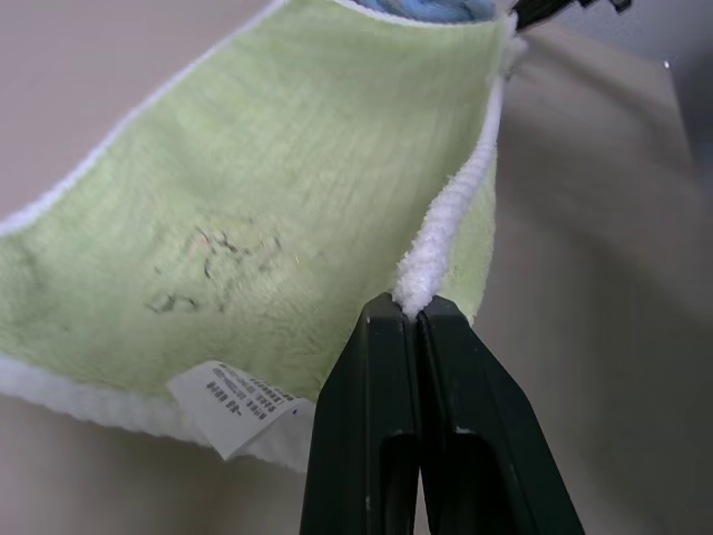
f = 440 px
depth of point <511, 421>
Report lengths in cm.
Roughly 6.0 centimeters from the viewpoint.
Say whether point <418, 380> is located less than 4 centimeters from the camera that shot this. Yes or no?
No.
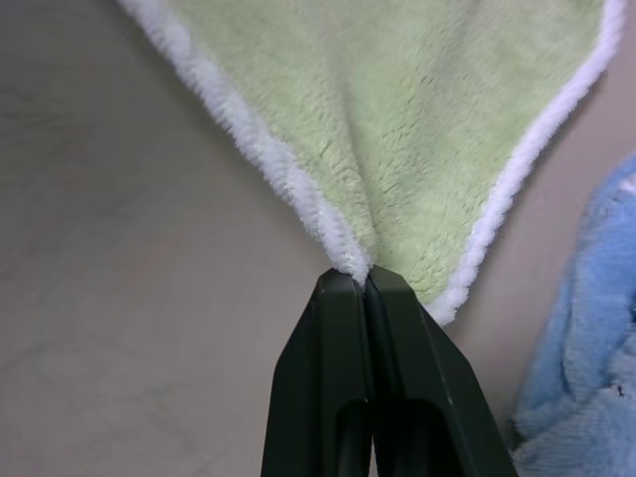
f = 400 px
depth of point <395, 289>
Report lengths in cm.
Roughly 7.8 centimeters from the viewpoint.
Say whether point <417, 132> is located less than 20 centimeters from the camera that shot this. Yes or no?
Yes.
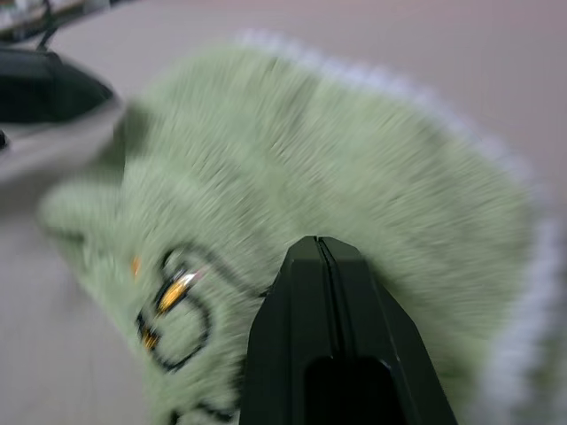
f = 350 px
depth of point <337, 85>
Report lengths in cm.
Roughly 12.1 centimeters from the viewpoint.
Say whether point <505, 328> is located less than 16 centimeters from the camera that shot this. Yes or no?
Yes.
